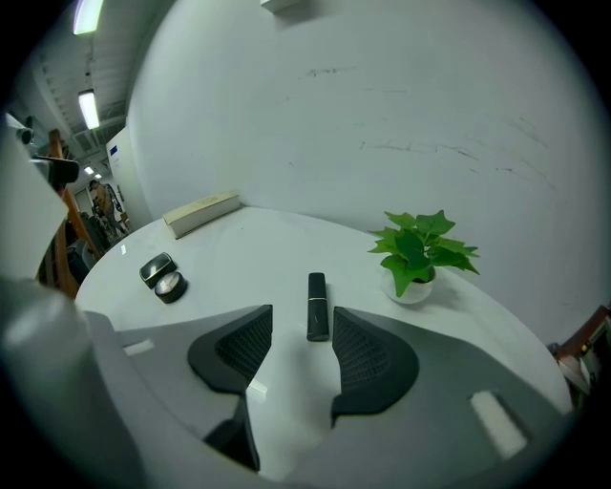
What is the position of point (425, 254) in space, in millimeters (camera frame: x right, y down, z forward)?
(115, 15, 115)

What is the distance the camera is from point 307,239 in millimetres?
272

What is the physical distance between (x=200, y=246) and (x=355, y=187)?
35.0cm

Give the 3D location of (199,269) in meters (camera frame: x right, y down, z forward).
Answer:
(-0.183, 0.052, 0.212)

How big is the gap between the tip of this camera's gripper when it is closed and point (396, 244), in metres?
0.099

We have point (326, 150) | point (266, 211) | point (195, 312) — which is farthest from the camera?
point (266, 211)

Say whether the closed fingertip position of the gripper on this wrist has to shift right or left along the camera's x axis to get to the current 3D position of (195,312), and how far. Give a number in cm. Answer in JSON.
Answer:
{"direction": "left", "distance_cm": 13.3}

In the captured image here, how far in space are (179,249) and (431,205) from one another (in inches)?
21.13

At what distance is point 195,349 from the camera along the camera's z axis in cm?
3.9

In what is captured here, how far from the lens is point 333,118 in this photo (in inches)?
8.86

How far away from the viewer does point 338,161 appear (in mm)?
266

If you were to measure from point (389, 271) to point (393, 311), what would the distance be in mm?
50

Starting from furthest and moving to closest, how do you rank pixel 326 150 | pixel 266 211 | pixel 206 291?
pixel 266 211, pixel 326 150, pixel 206 291

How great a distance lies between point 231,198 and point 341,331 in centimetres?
45.2

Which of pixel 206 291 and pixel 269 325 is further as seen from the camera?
pixel 206 291

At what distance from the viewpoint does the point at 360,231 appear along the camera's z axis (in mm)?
287

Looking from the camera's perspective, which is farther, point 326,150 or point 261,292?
point 326,150

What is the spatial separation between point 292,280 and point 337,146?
259 millimetres

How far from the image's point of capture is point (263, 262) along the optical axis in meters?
0.223

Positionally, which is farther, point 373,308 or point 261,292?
point 261,292

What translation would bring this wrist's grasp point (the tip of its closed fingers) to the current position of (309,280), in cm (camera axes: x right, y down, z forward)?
(1.2, -0.5, 5.7)

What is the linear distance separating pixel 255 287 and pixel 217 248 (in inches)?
5.66

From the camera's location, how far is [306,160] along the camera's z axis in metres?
0.294

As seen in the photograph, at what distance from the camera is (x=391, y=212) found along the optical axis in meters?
0.265

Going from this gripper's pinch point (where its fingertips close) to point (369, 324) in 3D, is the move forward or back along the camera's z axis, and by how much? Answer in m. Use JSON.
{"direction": "back", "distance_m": 0.041}

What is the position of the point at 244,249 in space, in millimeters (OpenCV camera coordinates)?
(-112, 19, 254)

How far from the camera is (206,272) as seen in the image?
0.205m
